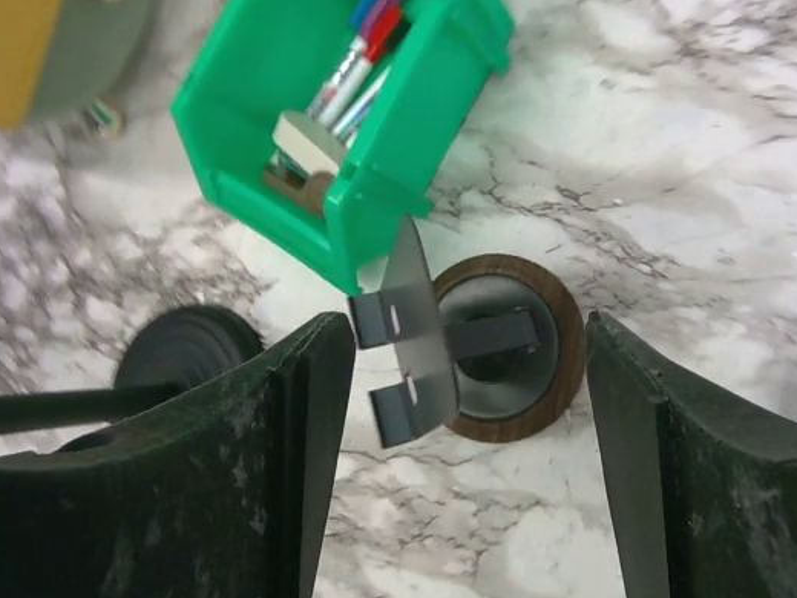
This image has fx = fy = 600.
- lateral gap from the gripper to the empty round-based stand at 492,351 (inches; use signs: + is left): -0.3
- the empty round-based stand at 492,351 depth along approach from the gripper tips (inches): 2.1
